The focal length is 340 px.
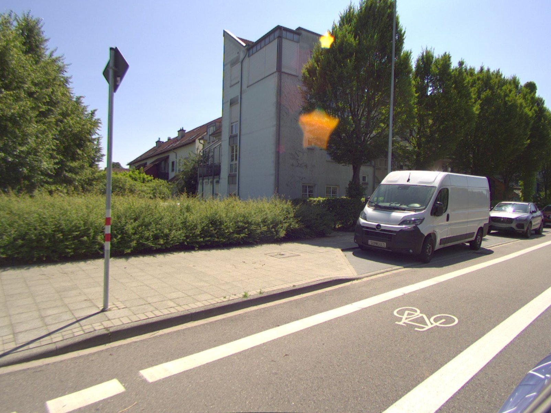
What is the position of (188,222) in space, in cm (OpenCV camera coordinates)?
(-227, 41, 884)

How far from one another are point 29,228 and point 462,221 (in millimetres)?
11132

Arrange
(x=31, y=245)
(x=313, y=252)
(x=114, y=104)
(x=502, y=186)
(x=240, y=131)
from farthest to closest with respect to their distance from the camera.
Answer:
(x=502, y=186)
(x=240, y=131)
(x=313, y=252)
(x=31, y=245)
(x=114, y=104)

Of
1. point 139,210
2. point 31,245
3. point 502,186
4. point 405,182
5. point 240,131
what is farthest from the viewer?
point 502,186

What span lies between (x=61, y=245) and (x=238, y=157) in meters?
17.7

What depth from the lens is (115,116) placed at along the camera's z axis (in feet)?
14.1

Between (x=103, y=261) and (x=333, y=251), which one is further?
(x=333, y=251)

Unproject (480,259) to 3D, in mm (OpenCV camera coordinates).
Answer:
(5557, 1390, 9471)

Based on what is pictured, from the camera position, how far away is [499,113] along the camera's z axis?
24.8m

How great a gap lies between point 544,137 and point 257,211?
27.7 meters

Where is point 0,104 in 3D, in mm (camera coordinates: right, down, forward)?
(-7821, -2792, 9439)

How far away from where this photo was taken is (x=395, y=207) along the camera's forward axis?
952 cm

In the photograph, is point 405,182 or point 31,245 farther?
point 405,182

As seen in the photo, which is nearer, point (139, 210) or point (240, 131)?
point (139, 210)

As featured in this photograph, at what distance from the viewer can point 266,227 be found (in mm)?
10453

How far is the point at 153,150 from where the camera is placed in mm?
60115

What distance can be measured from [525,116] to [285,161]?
16498 millimetres

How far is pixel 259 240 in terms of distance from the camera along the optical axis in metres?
10.5

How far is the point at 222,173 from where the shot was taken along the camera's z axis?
26.1 meters

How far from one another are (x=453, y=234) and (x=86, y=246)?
9.63m

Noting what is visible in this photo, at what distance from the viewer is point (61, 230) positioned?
6836 millimetres

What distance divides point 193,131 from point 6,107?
36834 mm

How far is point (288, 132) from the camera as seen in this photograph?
20.4 m
